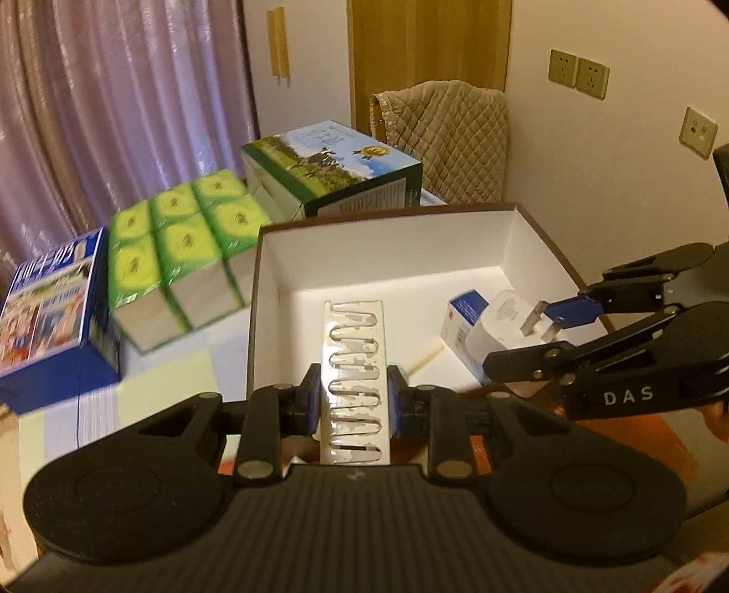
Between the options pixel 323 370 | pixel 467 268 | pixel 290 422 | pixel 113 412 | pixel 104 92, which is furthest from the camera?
pixel 104 92

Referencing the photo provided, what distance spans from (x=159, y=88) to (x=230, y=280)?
3.564 ft

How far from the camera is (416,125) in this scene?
657 millimetres

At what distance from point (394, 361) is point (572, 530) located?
0.355 metres

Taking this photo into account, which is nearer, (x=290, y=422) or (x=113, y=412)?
(x=290, y=422)

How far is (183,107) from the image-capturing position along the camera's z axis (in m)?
1.043

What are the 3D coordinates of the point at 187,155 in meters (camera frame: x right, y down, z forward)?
(-0.683, -0.545, 1.181)

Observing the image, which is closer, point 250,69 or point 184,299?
point 184,299

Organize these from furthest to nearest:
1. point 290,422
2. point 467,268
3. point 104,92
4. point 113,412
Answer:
1. point 104,92
2. point 467,268
3. point 113,412
4. point 290,422

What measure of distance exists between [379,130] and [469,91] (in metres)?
0.259

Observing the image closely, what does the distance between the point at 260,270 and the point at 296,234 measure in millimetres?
76

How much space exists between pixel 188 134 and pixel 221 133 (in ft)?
0.523

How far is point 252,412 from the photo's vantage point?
0.085 metres

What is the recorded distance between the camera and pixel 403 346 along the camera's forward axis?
1.321 ft

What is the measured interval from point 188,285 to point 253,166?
26.1 centimetres

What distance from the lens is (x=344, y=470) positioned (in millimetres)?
61

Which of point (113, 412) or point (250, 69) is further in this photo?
point (250, 69)

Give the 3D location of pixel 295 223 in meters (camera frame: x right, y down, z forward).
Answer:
(-0.072, -0.079, 0.393)

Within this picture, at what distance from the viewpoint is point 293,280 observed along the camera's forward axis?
0.455m

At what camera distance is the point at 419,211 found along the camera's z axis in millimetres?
406

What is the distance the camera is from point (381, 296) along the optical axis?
46.0 centimetres

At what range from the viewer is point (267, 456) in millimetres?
66

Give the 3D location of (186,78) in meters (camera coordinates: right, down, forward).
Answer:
(-0.635, -0.789, 0.969)
